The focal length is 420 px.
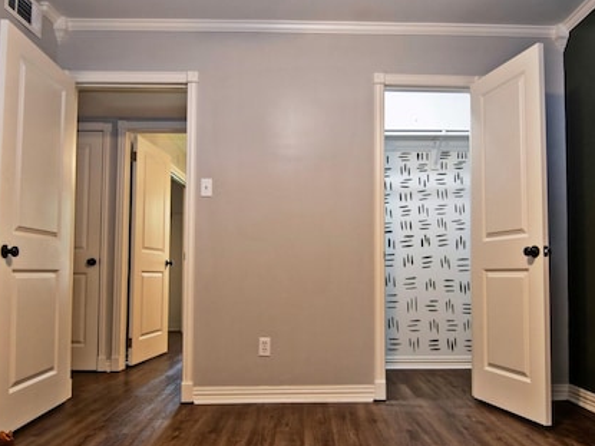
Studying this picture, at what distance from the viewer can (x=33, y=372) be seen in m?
2.17

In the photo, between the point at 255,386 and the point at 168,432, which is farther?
the point at 255,386

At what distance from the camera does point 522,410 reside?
6.74 feet

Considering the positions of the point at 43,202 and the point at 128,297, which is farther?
the point at 128,297

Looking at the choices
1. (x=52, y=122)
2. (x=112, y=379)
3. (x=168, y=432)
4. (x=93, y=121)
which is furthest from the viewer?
(x=93, y=121)

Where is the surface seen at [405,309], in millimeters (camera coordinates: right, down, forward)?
(927, 742, 3485)

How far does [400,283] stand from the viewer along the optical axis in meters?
3.51

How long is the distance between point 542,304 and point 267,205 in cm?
161

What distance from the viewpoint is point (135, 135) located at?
3.70 m

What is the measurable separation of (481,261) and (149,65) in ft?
7.71

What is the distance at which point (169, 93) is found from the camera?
10.5 ft

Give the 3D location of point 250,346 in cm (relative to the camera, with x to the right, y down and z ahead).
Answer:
(-28, 74, 249)

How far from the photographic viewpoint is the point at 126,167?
3.63m

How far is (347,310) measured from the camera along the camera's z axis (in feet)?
8.19

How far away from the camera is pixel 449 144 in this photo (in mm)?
3613

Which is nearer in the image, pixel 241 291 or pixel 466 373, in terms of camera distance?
pixel 241 291

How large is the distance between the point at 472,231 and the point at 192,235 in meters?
1.72

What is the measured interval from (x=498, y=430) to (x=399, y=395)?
736 mm

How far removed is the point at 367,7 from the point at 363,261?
148 cm

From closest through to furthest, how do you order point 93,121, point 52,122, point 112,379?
point 52,122 < point 112,379 < point 93,121

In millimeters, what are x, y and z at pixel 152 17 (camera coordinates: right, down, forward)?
(-861, -1224, 2694)

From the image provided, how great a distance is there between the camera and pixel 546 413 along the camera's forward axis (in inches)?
75.7

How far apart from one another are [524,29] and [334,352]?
7.71ft
